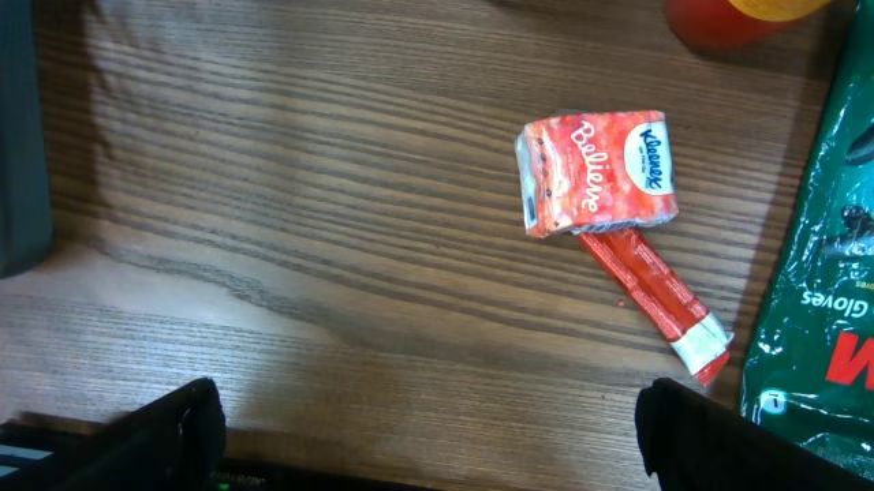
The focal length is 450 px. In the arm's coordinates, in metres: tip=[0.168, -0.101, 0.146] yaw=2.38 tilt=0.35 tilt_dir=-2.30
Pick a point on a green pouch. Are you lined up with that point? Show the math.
Green pouch: at (809, 368)
Spot straight below the gripper: (439, 277)
Error right in the picture ≈ 0.208 m
Error up in the picture ≈ -0.047 m
Picture right, in the arm's axes = (cos(yaw), sin(yaw)) = (cos(2.38), sin(2.38)) = (-0.724, 0.690)
Picture up, in the arm's axes = (-sin(yaw), cos(yaw)) = (-0.690, -0.724)
Move = error right · picture right + error up · picture up = 0.208 · (-0.724, 0.690) + (-0.047) · (-0.690, -0.724) = (-0.118, 0.178) m
Goal = tip + move = (0.168, -0.101) + (-0.118, 0.178) = (0.050, 0.077) m
Distance to move = √((-0.118)² + 0.178²) = 0.214 m
Lined up (within 0.02 m)? 0.214 ≥ 0.02, so no
